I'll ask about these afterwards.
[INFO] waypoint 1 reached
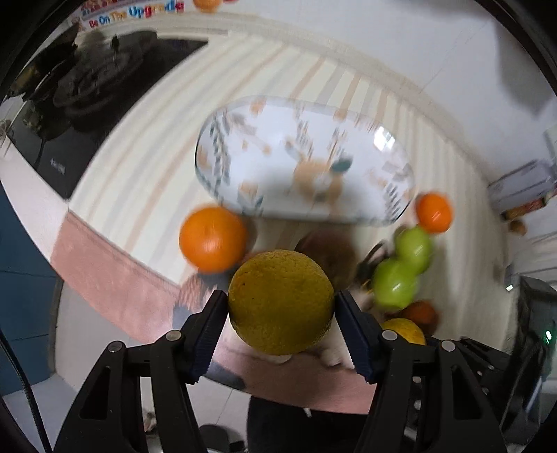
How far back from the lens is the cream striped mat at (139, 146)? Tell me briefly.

Maybe 0.225m.

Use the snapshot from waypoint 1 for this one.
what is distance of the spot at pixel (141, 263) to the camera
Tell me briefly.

Approximately 0.203m.

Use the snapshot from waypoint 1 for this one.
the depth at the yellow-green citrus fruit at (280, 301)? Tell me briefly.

Looks like 0.098m.

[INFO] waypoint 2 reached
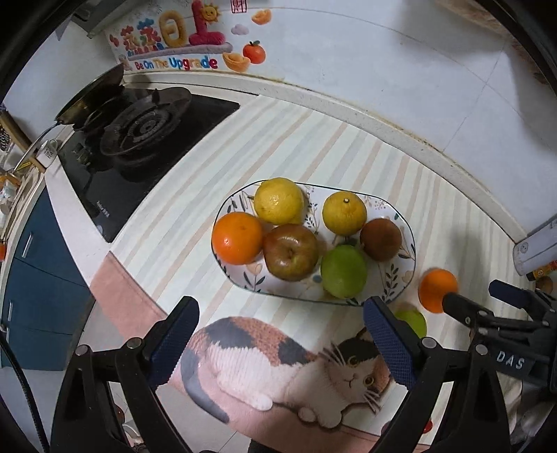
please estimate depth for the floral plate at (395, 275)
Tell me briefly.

Estimated at 0.257m.

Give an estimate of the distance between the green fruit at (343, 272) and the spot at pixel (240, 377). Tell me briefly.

Best guess: 0.184m.

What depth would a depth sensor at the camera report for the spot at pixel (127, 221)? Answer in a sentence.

The depth is 0.315m.

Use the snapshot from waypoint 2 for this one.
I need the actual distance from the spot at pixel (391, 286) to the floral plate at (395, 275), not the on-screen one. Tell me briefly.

Around 0.018m.

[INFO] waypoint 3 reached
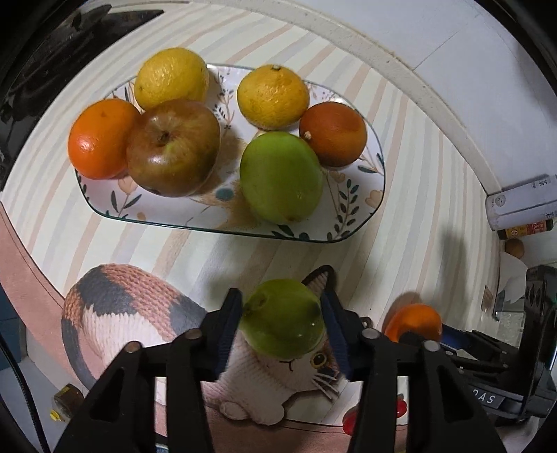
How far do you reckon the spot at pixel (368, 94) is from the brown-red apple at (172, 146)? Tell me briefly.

Close to 0.268m.

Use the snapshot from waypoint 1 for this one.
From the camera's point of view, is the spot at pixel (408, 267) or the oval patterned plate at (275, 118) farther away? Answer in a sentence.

It would be the oval patterned plate at (275, 118).

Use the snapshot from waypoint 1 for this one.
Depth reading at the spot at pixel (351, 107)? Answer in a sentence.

The camera is 0.295m from the spot at pixel (351, 107).

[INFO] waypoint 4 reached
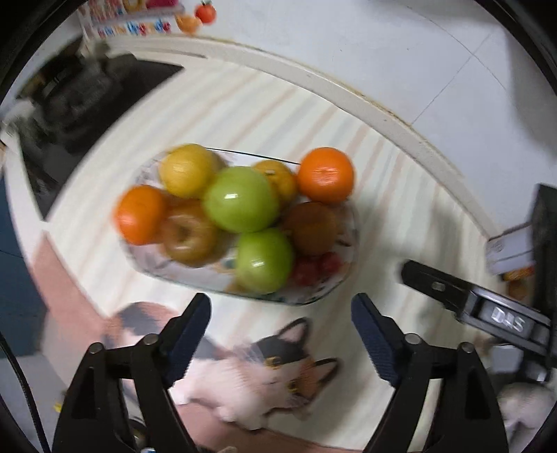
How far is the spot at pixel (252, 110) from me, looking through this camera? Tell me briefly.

About 0.292m.

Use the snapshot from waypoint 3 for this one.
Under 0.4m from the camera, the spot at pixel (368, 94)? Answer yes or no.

Yes

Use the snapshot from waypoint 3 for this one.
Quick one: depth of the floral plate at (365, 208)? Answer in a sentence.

I'd estimate 0.166m.

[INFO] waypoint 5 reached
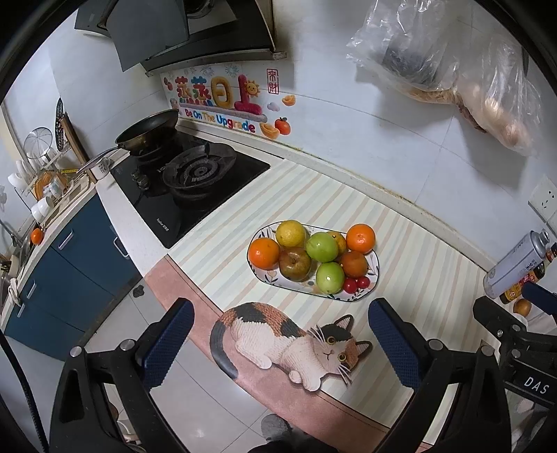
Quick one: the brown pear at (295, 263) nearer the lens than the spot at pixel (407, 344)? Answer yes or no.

No

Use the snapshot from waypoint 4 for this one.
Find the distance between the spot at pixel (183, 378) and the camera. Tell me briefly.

Roughly 0.191m.

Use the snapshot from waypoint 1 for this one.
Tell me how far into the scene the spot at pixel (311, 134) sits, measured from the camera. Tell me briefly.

About 0.259m.

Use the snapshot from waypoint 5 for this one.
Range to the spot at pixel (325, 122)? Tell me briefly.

0.504m, roughly.

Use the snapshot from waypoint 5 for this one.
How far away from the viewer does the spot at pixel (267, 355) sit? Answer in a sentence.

The depth is 0.347m.

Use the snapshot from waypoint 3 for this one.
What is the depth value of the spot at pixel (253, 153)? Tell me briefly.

0.118m, roughly.

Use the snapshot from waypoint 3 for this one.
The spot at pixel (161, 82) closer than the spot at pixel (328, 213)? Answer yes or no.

Yes

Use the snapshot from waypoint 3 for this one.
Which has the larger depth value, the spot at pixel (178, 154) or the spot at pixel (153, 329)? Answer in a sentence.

My answer is the spot at pixel (153, 329).

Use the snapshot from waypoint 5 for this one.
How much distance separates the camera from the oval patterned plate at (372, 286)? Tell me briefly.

Around 0.388m.

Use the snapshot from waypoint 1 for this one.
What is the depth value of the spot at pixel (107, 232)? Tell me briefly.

Somewhere near 0.200m.

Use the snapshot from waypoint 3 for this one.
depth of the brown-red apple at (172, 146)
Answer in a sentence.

It's 0.097m away.

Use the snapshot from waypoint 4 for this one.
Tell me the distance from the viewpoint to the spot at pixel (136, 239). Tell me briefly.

0.181m.

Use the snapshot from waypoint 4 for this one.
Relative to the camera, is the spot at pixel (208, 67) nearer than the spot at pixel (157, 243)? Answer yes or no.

No

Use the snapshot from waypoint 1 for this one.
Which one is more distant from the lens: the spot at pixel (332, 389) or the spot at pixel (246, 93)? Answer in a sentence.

The spot at pixel (246, 93) sits farther back.

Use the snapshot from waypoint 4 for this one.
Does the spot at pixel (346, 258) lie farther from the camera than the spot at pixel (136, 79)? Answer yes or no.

No

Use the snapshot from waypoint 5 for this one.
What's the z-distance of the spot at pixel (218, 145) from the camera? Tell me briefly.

Approximately 0.681m.

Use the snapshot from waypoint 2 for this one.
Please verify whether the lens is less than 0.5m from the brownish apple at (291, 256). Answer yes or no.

Yes

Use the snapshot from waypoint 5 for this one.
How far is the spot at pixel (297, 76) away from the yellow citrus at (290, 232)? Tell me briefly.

roughly 0.410m

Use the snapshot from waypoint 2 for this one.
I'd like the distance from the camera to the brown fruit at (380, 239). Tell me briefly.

About 0.234m from the camera.

